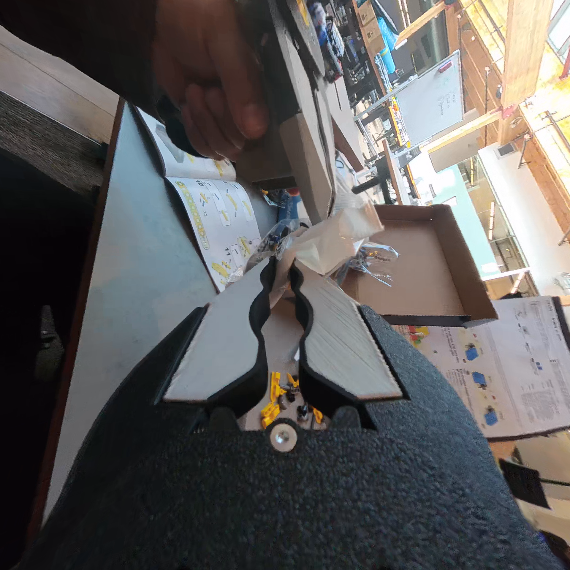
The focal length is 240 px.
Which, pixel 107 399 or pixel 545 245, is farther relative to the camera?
pixel 545 245

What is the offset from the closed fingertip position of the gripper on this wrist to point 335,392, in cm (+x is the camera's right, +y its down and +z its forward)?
(1.4, 4.4, -8.7)

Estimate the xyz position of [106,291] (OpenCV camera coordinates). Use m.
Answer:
(-0.159, 0.006, 0.213)

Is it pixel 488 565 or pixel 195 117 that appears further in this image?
pixel 195 117

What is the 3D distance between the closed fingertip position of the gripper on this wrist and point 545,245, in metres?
7.341

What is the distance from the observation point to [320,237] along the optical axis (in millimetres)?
121

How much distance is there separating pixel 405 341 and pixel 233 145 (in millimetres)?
175

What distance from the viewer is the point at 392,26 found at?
264.4cm

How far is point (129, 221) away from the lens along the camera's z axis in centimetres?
24.4

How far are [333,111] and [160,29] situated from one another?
74.7 centimetres

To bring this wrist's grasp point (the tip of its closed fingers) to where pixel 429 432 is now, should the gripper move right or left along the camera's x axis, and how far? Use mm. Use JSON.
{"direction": "right", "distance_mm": 35}

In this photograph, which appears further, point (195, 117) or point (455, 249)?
point (455, 249)

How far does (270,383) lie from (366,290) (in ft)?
1.073

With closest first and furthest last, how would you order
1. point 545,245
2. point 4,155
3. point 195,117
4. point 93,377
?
point 195,117, point 93,377, point 4,155, point 545,245

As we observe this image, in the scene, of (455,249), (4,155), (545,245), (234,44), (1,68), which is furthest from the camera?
(545,245)

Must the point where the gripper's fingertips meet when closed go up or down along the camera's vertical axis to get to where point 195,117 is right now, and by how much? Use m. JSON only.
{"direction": "up", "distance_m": 0.105}

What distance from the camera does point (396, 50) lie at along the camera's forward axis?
4.706 m

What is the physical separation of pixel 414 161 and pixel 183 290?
5310 mm

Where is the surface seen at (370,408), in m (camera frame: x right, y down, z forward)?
(0.022, 0.032, 0.062)

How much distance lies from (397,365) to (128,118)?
1.183 feet

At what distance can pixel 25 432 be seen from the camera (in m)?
0.214

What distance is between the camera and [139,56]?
164 millimetres

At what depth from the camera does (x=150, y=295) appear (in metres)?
0.242

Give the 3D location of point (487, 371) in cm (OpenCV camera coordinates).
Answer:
(45.1, 19.4, 53.4)

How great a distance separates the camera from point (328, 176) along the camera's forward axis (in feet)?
0.475

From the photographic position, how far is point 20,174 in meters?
0.283

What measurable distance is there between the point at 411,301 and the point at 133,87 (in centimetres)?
56.4
